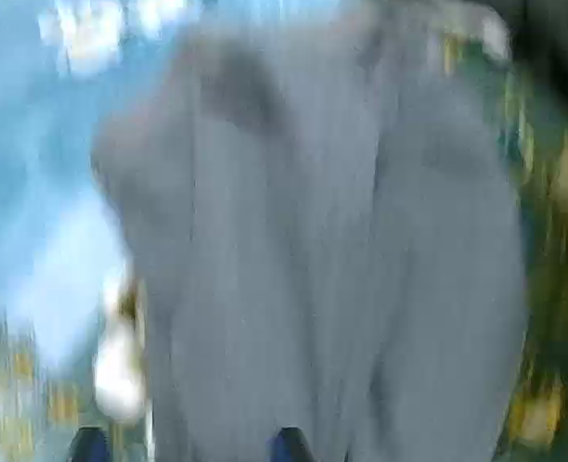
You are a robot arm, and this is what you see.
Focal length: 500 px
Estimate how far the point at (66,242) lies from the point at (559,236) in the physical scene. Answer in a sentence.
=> A string stretched from the point at (559,236) to the point at (66,242) would measure 33.1 cm.
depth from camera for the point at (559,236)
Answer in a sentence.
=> From where the picture was taken, the point at (559,236) is about 27.4 cm away.
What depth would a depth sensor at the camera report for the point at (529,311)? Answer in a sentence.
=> The point at (529,311) is at a depth of 25.8 cm.
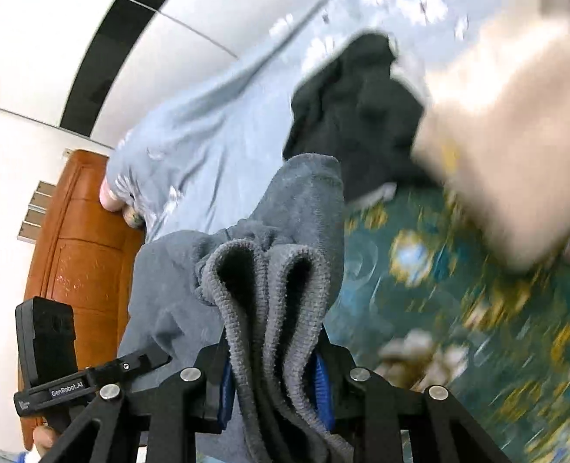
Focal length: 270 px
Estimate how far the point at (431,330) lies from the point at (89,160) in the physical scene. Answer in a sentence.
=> A string stretched from the point at (89,160) to the point at (431,330) would measure 169.5 cm.
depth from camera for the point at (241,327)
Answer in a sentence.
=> From where the picture was taken, the point at (241,327) is about 8.8 cm away.
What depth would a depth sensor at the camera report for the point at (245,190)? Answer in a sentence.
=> The point at (245,190) is at a depth of 66.8 cm.
